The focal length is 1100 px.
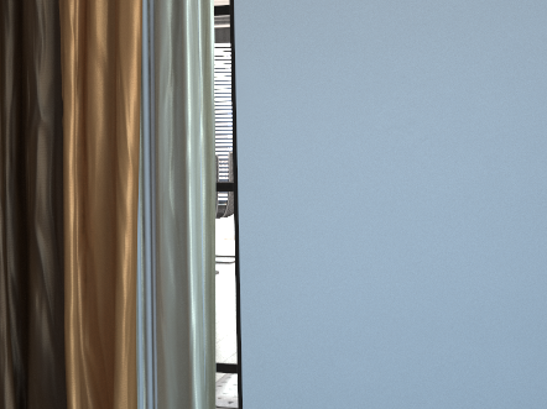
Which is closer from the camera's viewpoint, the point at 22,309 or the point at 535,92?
the point at 535,92

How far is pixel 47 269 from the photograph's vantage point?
118 inches

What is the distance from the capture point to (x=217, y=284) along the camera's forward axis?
10.6 feet

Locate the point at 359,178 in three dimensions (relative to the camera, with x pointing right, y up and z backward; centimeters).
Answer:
(22, 7, -289)

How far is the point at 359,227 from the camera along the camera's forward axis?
290cm

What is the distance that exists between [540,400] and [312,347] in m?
0.56

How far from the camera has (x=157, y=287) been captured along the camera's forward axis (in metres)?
2.96

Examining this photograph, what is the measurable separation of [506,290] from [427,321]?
0.21 m

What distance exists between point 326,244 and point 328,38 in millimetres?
535

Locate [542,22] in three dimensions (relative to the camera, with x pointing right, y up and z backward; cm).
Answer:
(66, 45, -275)

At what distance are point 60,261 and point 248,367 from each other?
1.91 feet

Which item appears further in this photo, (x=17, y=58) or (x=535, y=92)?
(x=17, y=58)

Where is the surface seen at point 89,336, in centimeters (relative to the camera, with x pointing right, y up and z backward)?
(-50, -36, -300)

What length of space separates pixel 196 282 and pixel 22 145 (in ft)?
2.03

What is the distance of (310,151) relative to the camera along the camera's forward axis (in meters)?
2.91

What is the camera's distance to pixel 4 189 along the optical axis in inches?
117

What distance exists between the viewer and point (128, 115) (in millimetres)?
2873

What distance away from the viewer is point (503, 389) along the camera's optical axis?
2846 mm

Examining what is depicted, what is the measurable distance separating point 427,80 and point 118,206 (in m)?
0.86

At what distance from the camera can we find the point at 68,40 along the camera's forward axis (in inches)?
114
